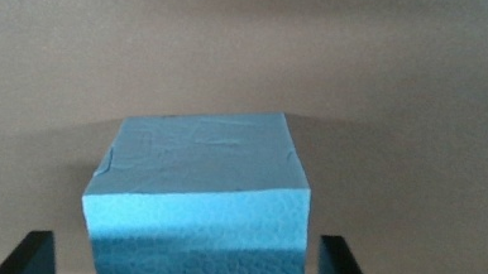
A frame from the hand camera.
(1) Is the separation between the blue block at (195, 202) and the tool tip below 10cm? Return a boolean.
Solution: true
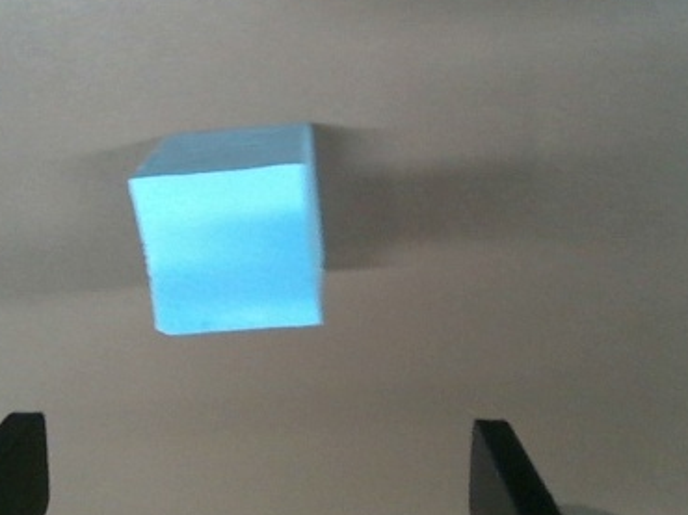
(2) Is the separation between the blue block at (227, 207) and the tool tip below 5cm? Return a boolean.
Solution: false
